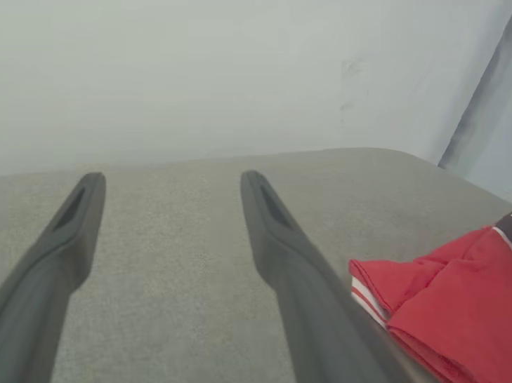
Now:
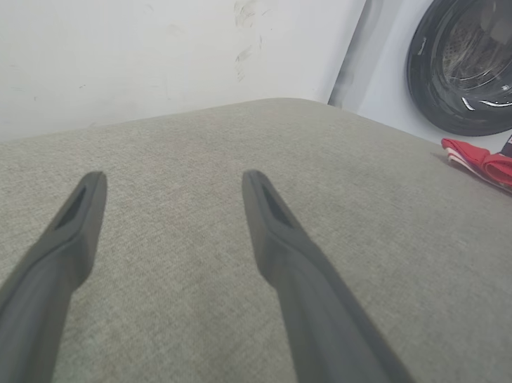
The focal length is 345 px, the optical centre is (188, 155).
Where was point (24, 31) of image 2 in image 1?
[184, 83]
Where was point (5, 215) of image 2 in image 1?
[177, 200]
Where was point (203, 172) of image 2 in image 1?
[291, 194]
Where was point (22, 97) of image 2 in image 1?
[176, 127]
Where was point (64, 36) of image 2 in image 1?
[209, 87]
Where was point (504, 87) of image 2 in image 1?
out of view
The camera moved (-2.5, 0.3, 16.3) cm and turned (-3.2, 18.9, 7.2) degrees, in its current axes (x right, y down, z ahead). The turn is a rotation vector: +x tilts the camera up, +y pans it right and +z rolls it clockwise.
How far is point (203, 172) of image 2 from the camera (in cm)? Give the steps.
Match in image 1: (291, 194)
Lens distortion: small
Corrected for the turn = (291, 194) rotated by (3.2, -18.9, -7.2) degrees = (177, 168)
Disparity in x = 177 - 203 = -26 px
Pixels from centre = 177 - 188 = -11 px
Depth = (focal length * move right - pixels from centre * move ahead) / disparity = (345 * (-2.5) - (-11) * 16.3) / (-26) = (-862.5 - (-179.3)) / (-26) = -683.2 / (-26) = 26.3 cm
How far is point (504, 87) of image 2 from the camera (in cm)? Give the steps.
Match in image 1: out of view, so can't triangulate
Depth by eye ≈ 77.0 cm
